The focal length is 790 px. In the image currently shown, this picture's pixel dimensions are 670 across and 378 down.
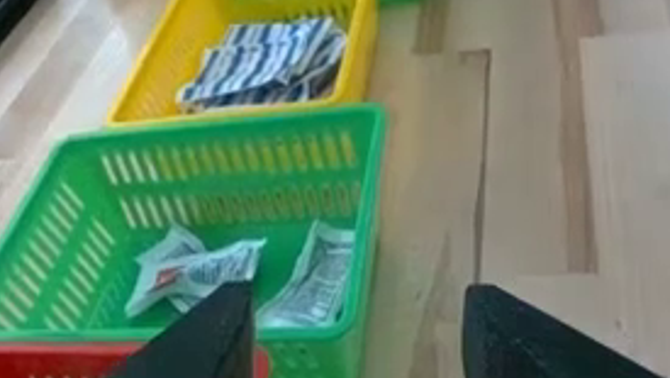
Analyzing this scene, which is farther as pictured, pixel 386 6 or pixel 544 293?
pixel 386 6

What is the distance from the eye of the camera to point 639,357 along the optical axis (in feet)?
0.902

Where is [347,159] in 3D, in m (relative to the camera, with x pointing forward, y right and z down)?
(0.331, 0.005, -0.012)

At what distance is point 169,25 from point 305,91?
9.0 centimetres

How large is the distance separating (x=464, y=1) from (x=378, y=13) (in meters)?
0.051

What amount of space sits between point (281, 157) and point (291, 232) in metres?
0.037

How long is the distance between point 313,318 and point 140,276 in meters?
0.088

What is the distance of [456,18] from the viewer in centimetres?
45.8

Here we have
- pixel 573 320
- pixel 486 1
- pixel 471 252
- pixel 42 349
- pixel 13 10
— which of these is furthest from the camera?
pixel 13 10

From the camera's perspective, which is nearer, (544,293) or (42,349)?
(42,349)

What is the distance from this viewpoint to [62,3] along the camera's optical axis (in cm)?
61.5

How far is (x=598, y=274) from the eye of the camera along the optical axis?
305mm

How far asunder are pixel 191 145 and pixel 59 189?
0.206 feet

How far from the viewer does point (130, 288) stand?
0.360 meters

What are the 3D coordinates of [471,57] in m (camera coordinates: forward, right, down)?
(0.426, 0.072, -0.070)

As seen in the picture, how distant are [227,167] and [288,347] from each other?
0.117 meters

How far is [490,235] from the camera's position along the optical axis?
332mm

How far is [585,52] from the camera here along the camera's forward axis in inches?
15.96

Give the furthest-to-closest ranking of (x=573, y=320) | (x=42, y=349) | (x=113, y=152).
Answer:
(x=113, y=152) > (x=573, y=320) > (x=42, y=349)

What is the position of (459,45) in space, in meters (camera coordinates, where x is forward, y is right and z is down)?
(0.438, 0.068, -0.079)

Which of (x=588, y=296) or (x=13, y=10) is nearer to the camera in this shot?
(x=588, y=296)

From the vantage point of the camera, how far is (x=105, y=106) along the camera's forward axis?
1.589 feet

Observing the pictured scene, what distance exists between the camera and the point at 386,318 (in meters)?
0.314
